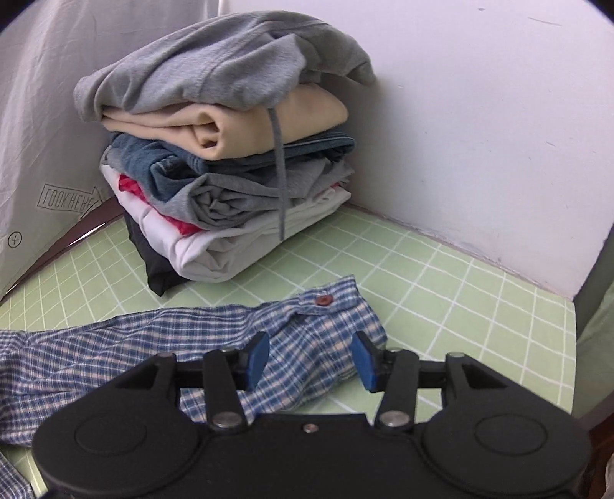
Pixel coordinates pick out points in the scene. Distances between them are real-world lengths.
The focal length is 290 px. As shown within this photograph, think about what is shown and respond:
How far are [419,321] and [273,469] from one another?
0.780ft

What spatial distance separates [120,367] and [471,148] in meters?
0.404

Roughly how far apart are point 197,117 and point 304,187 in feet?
0.409

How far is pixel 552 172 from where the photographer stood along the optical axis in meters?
0.209

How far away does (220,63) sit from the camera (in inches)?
5.76

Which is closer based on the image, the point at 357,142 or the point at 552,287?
the point at 552,287

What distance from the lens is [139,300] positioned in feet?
0.898

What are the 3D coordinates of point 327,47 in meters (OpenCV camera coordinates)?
(0.011, -0.195, 0.201)

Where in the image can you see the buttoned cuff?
(326, 307)

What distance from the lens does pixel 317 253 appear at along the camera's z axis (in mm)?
331

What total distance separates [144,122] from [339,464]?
273mm

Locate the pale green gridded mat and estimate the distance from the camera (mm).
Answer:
(441, 276), 300 mm

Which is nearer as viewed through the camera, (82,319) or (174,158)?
(174,158)

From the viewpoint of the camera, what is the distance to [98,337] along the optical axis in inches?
7.91

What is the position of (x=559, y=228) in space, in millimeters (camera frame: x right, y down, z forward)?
(270, -41, 228)

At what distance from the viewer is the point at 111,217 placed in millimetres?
415

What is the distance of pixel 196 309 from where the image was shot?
0.825 feet

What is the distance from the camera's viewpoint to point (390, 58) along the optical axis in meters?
0.265

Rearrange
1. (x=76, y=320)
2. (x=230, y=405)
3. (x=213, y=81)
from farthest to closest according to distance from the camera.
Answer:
(x=76, y=320), (x=213, y=81), (x=230, y=405)
